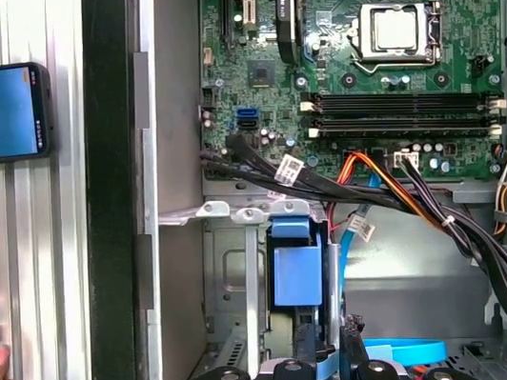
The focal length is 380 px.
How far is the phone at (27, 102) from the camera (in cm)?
31.7
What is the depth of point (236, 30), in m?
0.304
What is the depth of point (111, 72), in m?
0.149
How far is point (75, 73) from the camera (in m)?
0.323
